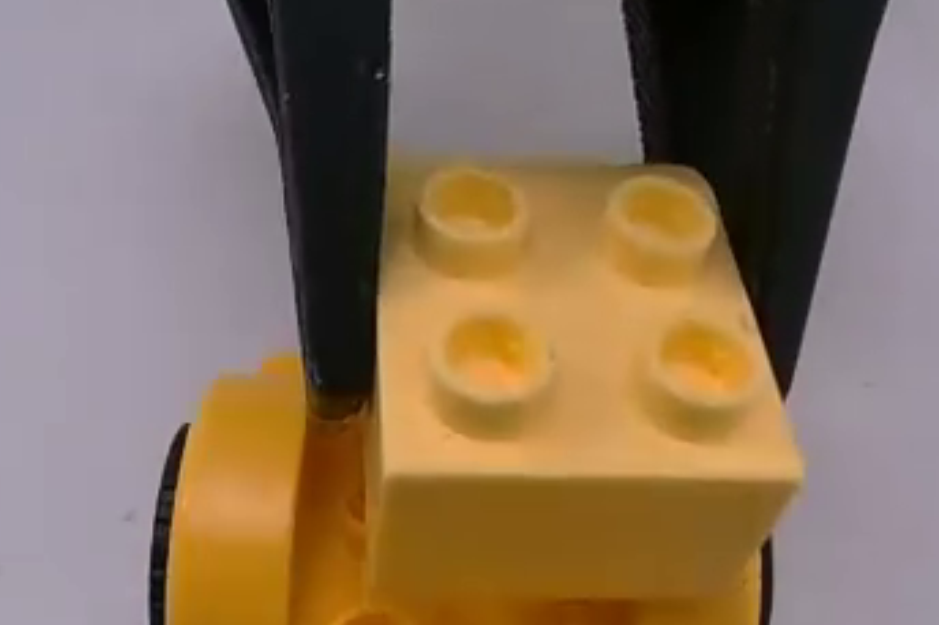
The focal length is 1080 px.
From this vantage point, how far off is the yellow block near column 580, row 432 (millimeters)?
84 millimeters.
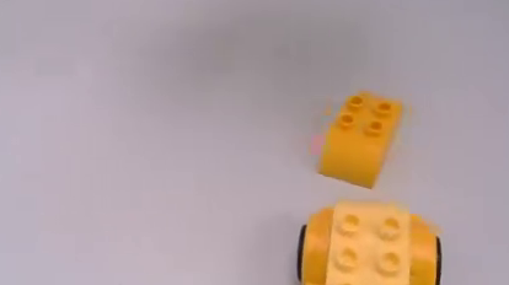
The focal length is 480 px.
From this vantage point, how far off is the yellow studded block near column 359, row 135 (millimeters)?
258 millimeters.
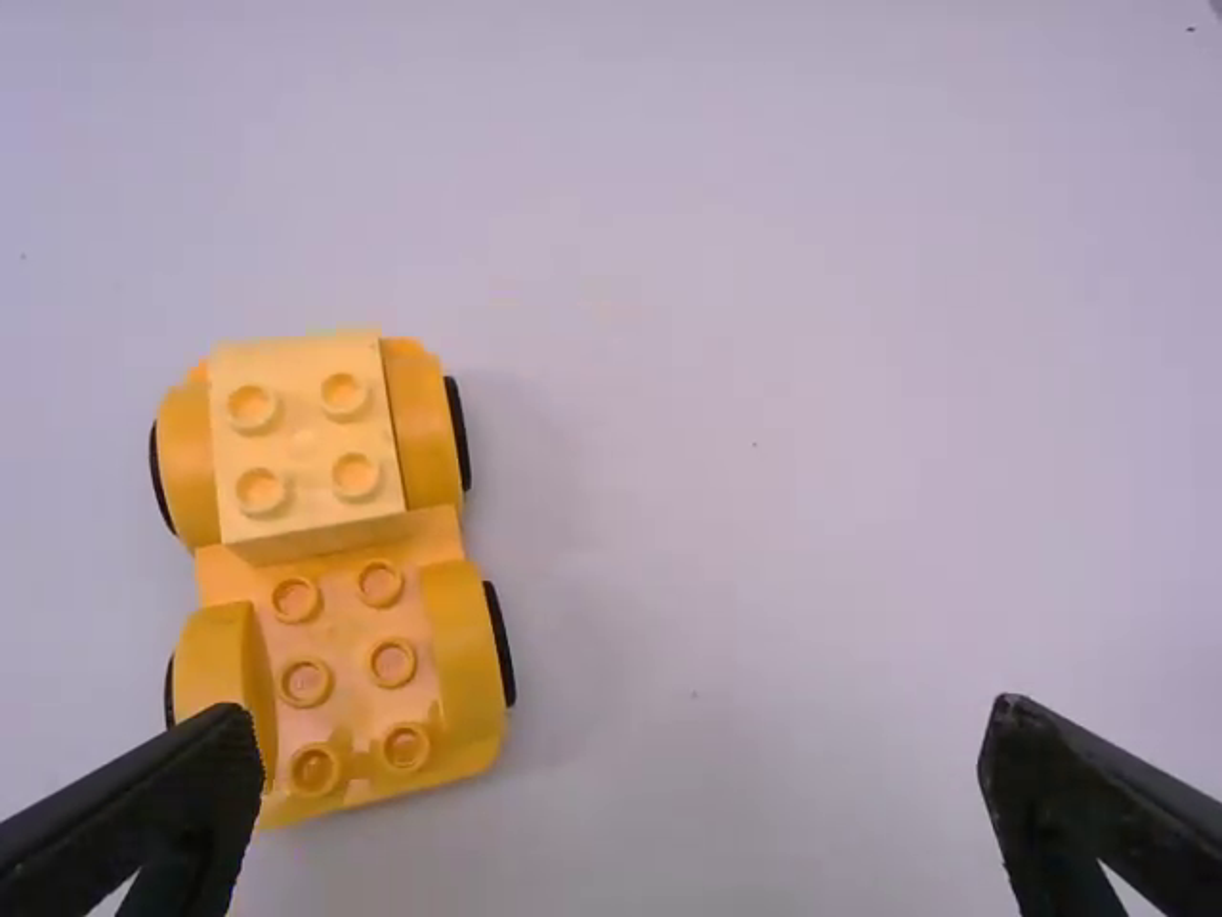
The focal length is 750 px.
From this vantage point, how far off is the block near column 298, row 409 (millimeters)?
137 millimeters.
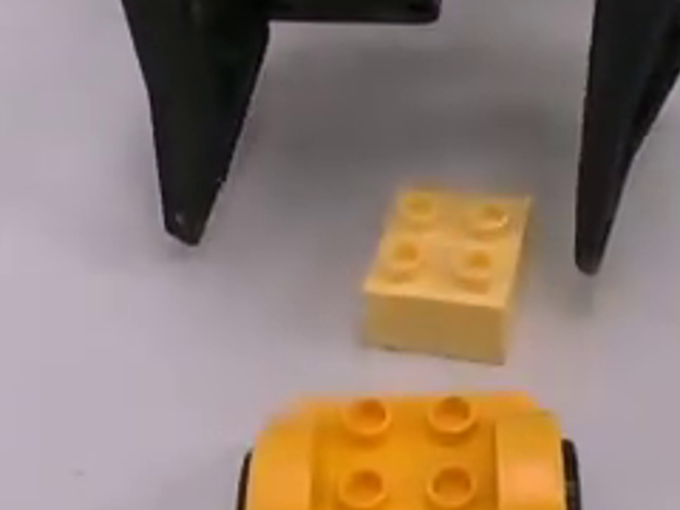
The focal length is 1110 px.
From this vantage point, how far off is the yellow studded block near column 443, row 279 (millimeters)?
244 millimeters.
